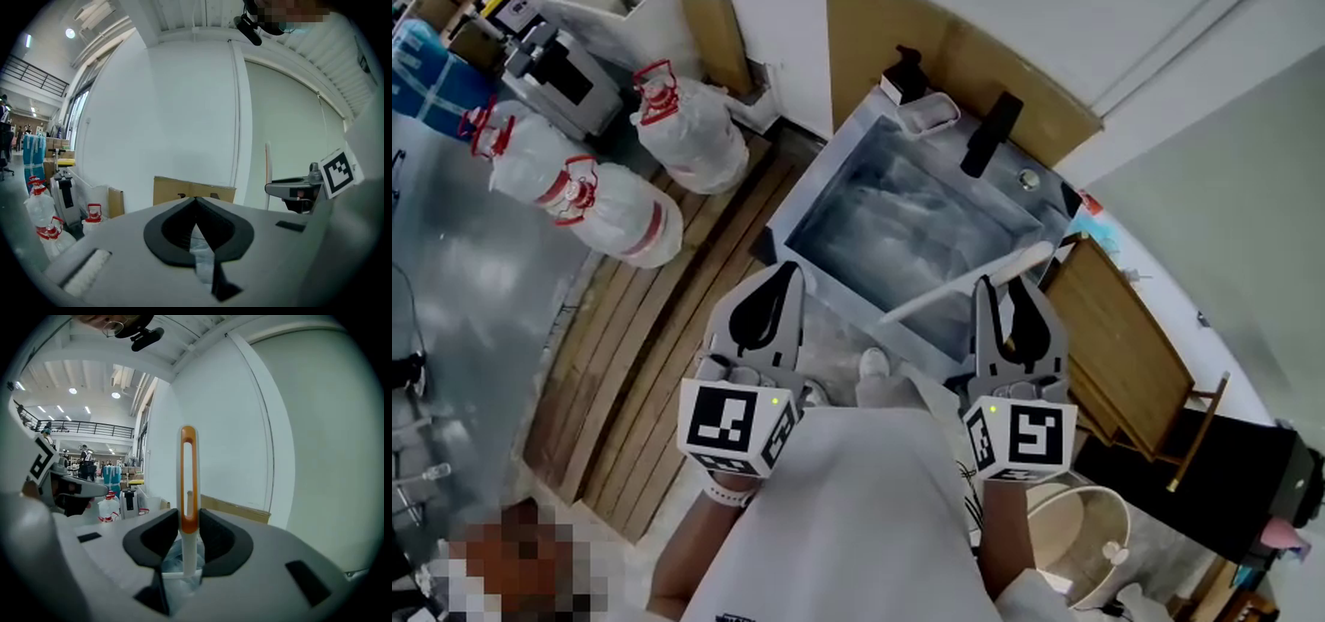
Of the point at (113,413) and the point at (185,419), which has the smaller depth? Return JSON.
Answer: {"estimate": "point at (185,419)"}
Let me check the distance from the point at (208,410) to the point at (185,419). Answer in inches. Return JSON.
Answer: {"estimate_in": 12.2}
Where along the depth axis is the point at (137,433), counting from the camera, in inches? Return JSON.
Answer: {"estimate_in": 190.2}
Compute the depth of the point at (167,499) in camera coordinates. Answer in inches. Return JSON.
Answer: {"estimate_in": 42.4}
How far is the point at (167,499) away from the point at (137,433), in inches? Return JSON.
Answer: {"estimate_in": 209.5}
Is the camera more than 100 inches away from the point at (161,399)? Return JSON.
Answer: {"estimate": false}
